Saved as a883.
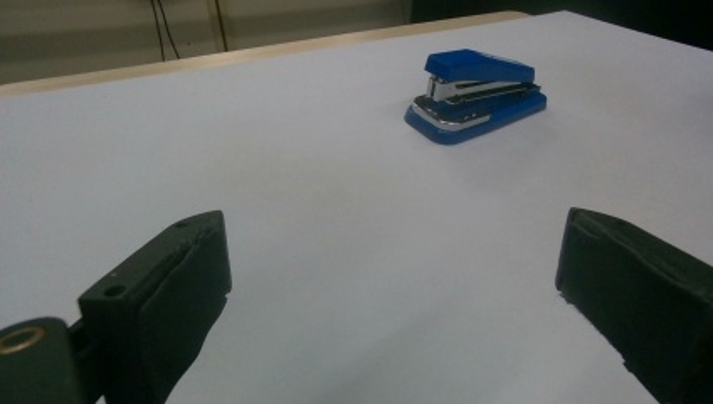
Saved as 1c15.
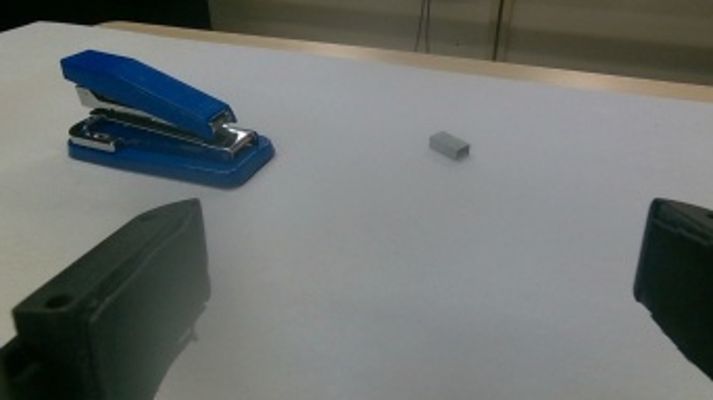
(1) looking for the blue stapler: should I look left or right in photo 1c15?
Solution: left
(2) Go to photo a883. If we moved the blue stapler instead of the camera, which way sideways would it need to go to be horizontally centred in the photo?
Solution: left
